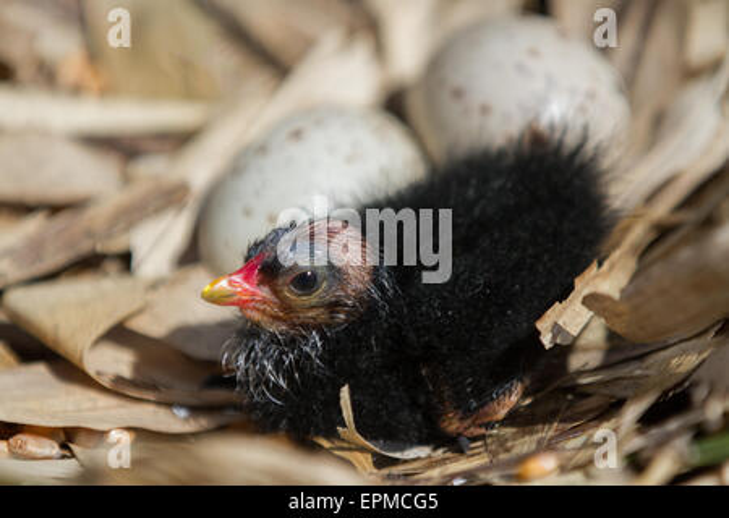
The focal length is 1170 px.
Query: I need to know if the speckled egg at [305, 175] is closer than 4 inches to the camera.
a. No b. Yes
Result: a. No
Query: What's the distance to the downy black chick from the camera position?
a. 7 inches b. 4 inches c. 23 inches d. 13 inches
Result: a. 7 inches
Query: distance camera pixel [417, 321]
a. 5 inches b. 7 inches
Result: b. 7 inches
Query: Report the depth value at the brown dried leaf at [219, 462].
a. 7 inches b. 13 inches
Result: a. 7 inches
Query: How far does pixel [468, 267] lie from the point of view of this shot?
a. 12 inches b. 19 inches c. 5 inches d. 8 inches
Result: d. 8 inches
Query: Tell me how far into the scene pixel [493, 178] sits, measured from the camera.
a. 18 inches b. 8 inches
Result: b. 8 inches
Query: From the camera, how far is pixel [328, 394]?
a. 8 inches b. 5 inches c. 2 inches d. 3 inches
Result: a. 8 inches
